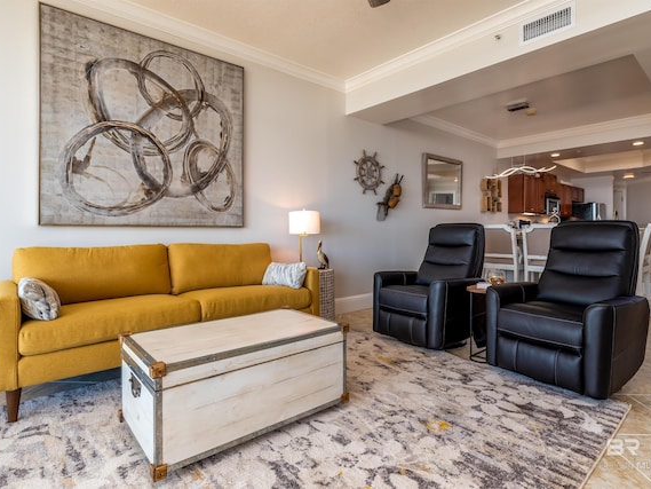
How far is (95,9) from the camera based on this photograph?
2641 mm

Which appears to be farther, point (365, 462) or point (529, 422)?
point (529, 422)

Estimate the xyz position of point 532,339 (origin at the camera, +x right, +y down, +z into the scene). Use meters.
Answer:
(1.26, 0.58, 2.27)

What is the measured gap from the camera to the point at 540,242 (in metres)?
5.23

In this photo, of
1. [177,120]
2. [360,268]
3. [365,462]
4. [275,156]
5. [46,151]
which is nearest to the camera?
[365,462]

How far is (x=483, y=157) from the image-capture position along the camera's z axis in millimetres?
6277

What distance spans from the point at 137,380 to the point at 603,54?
3709 millimetres

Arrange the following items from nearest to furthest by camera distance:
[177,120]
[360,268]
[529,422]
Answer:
1. [529,422]
2. [177,120]
3. [360,268]

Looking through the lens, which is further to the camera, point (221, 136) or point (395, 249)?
point (395, 249)

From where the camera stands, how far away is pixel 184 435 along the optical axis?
1432mm

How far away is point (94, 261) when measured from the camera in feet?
8.16

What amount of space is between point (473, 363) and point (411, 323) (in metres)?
0.53

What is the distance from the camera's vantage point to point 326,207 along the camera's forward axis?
13.6ft

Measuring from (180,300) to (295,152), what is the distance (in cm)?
207

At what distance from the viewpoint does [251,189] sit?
138 inches

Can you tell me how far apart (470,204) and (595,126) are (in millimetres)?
1961

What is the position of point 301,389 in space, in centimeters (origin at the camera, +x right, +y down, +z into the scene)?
(-12, 72, 180)

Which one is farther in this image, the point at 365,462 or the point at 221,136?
the point at 221,136

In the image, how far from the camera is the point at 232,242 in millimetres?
3425

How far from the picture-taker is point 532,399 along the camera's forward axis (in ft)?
6.98

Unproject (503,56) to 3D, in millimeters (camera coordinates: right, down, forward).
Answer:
(1388, -1462, 2891)

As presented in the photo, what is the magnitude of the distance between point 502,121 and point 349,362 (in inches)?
176

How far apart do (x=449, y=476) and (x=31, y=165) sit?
303cm
